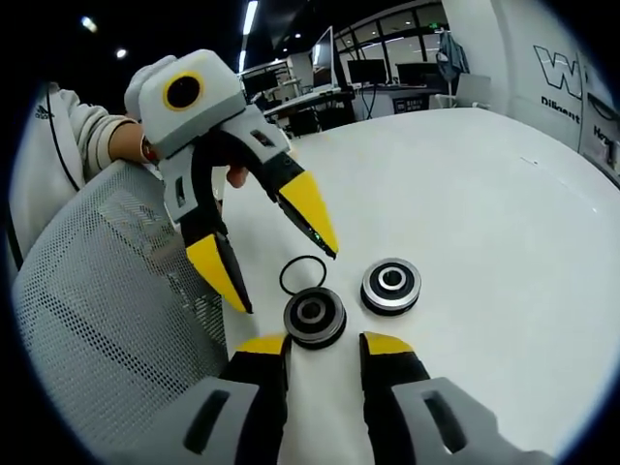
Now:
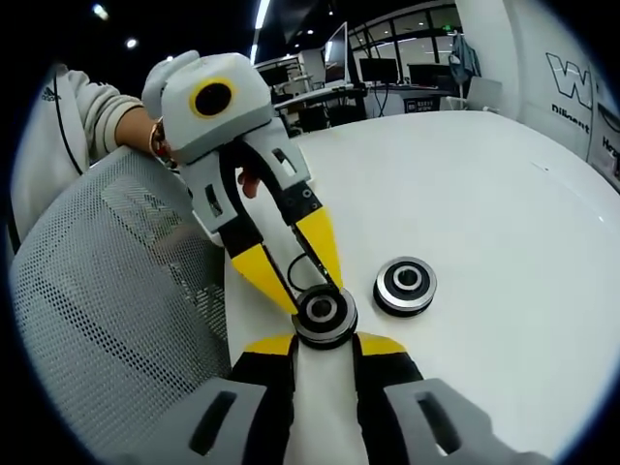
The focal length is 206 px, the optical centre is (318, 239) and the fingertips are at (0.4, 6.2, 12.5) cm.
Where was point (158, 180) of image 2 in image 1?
[153, 192]
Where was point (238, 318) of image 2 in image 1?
[236, 323]
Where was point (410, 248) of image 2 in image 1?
[396, 249]
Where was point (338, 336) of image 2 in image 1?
[328, 336]
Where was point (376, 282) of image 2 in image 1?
[362, 283]
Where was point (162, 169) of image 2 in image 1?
[155, 179]
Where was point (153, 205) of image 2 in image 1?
[149, 216]
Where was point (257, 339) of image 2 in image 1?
[250, 340]
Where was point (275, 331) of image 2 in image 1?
[268, 333]
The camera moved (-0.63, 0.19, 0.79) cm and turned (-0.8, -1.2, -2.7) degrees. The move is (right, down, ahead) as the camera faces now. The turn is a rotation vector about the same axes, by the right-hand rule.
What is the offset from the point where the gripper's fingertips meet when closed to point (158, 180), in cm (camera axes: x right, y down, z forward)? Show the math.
Same point in image 1: (153, 192)
Lens distortion: too large to triangulate
Depth by eye ≈ 18.9 cm
Right of the camera ≈ -19.8 cm
Down from the camera ≈ -7.2 cm
Offset = (right, down, depth) - fingertips = (-19.8, -7.2, 18.9) - (0.4, 6.2, 12.5) = (-20.2, -13.4, 6.4) cm
Is that point where the fingertips would close? no
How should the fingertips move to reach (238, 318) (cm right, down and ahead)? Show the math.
Same point in image 1: (236, 323)
Lens distortion: too large to triangulate
Depth by eye ≈ 15.1 cm
Right of the camera ≈ -6.6 cm
Down from the camera ≈ 6.5 cm
Offset = (right, down, depth) - fingertips = (-6.6, 6.5, 15.1) - (0.4, 6.2, 12.5) = (-7.0, 0.3, 2.6) cm
Is that point where the fingertips would close? no
